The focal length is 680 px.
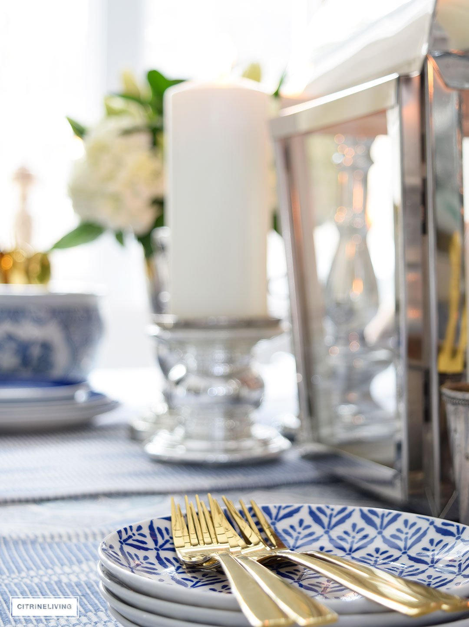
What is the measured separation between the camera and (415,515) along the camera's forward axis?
278 mm

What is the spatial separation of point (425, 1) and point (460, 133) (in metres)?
0.07

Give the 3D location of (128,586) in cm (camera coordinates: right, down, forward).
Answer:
(-3, 9, 21)

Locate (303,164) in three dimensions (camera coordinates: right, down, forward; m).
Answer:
(0.05, -0.11, 0.52)

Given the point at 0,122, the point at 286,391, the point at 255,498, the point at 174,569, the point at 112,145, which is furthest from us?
the point at 0,122

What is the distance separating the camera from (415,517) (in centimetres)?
28

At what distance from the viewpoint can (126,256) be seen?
6.98ft

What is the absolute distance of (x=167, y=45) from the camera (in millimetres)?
2131

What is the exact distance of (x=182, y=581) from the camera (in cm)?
24

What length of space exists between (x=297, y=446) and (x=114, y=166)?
328 millimetres

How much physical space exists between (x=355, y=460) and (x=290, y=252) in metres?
0.17

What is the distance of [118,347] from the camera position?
2117mm

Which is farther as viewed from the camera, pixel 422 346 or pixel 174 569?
pixel 422 346

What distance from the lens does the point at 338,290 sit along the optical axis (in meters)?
0.53

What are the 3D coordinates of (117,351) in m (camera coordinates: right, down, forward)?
(-0.36, 0.12, 2.12)

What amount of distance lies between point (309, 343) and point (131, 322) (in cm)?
164

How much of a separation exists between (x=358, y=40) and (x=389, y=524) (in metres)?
0.29

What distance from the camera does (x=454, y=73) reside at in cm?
34

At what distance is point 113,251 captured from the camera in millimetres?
2127

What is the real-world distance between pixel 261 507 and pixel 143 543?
6 cm

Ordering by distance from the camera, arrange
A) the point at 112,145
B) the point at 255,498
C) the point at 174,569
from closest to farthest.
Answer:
the point at 174,569 < the point at 255,498 < the point at 112,145

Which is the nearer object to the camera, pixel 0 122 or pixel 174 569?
pixel 174 569

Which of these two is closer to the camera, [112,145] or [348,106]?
[348,106]
